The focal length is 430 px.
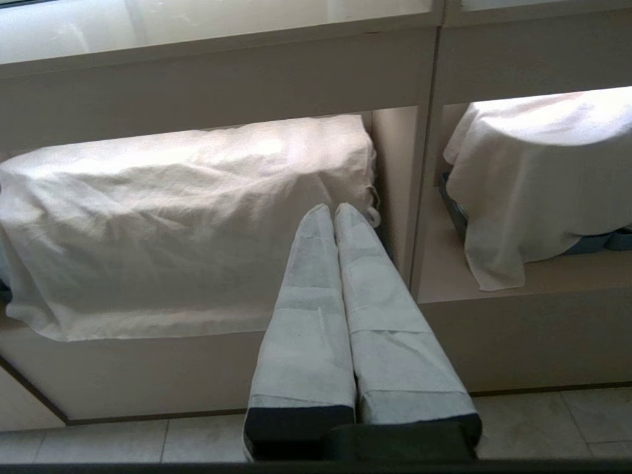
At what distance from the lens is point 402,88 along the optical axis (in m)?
0.502

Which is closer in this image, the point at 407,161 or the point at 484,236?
the point at 407,161

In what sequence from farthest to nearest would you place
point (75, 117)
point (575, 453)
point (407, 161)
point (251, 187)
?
point (575, 453) > point (251, 187) > point (407, 161) > point (75, 117)

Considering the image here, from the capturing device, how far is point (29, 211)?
30.45 inches

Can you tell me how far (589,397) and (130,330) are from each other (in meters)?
1.044

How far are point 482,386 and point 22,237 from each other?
3.343ft

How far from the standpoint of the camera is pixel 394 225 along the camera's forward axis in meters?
0.745

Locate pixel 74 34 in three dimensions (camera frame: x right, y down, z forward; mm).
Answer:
(-287, -241, 500)

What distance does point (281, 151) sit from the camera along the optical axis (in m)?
0.780

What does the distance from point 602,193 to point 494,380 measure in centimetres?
47.9

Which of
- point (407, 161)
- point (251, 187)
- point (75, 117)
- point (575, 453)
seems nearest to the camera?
point (75, 117)

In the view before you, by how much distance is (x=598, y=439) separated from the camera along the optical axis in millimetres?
975

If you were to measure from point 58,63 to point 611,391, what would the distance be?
4.162 feet

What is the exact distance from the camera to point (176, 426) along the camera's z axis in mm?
1038

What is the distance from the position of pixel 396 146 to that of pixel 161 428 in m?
0.875

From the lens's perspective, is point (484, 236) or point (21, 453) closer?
point (484, 236)

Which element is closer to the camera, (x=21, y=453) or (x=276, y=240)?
(x=276, y=240)

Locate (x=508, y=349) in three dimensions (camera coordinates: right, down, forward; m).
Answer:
(0.399, 0.235, 0.906)

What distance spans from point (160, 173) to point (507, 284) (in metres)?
0.666

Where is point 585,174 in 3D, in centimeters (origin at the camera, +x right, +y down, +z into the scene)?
(44.0, -10.3, 72.0)

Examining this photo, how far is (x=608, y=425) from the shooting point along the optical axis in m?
0.992

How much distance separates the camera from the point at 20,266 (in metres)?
0.778

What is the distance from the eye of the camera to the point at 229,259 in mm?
768
